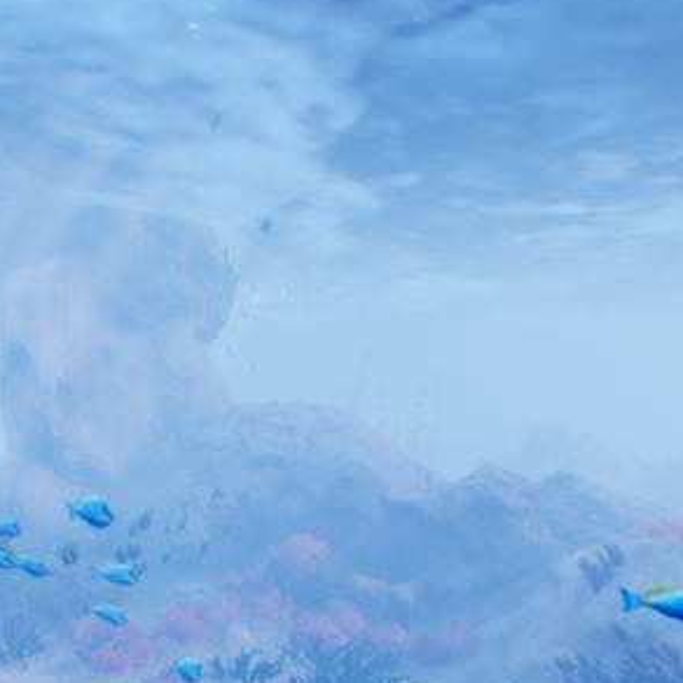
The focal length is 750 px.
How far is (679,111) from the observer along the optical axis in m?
19.5

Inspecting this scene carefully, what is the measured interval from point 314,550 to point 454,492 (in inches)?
158

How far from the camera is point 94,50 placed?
15575mm

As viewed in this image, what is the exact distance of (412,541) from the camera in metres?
20.1

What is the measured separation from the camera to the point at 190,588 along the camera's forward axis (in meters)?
19.0

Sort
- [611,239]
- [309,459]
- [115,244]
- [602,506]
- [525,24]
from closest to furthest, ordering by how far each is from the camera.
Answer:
[525,24]
[602,506]
[309,459]
[115,244]
[611,239]

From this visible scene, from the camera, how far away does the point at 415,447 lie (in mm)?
45447

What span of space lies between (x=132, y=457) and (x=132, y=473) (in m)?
0.66

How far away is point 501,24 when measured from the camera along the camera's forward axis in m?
15.0

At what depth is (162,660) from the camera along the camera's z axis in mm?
15314

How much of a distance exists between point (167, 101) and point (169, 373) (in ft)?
41.7

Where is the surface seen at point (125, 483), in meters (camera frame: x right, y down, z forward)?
(-7.68, 5.04, 25.20)

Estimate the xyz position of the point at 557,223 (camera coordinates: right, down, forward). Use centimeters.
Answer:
(799, -414, 3129)

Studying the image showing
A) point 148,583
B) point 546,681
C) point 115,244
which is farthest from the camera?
point 115,244

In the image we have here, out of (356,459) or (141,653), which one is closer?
(141,653)

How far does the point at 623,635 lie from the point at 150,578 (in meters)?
11.9

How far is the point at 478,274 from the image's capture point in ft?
146

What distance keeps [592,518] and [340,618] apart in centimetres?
786

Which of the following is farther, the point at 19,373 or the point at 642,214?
the point at 642,214

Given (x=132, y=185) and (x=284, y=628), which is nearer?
(x=284, y=628)

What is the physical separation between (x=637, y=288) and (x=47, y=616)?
1644 inches

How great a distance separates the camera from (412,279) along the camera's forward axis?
4667 cm

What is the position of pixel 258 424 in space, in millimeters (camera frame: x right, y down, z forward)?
(-2987, 3014, 25803)
